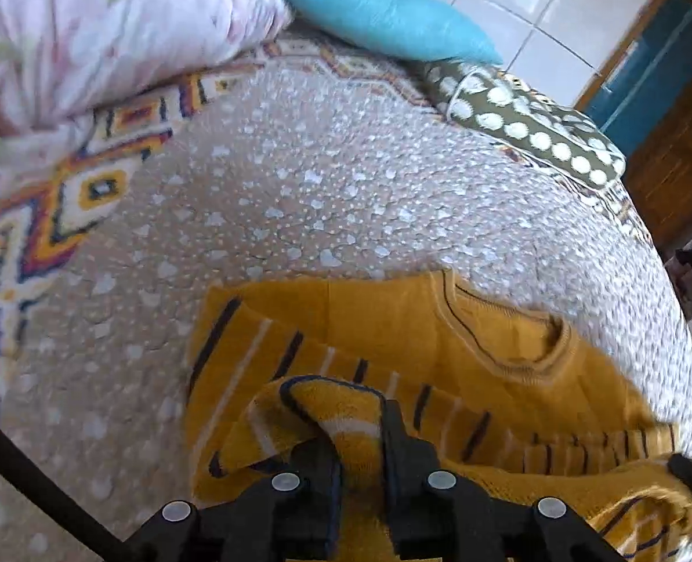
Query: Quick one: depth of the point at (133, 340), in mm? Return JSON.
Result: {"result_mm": 181}
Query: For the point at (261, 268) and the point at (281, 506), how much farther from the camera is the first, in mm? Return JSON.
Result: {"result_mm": 169}
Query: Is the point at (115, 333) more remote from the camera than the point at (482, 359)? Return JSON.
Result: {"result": false}
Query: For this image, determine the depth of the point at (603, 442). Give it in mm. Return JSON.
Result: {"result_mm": 225}
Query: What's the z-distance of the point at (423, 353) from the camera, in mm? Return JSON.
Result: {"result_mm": 224}
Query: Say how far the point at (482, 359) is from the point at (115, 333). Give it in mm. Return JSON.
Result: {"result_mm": 247}
